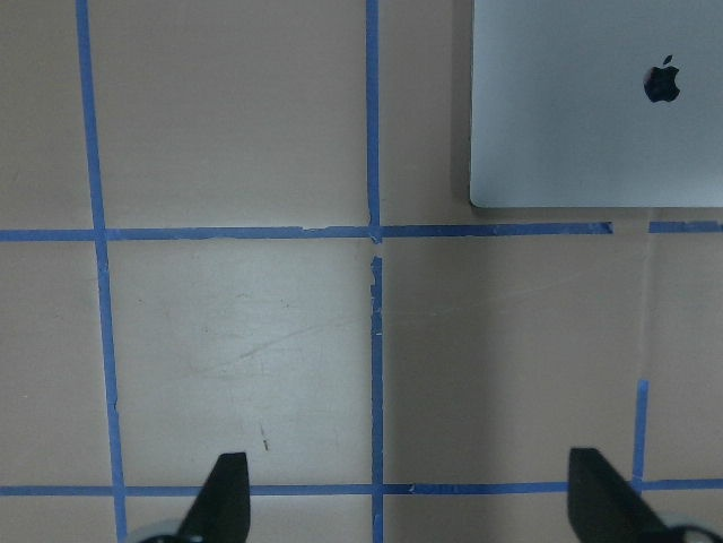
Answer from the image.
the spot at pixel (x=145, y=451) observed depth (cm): 49
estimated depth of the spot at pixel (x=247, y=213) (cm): 46
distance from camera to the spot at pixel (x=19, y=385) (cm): 48
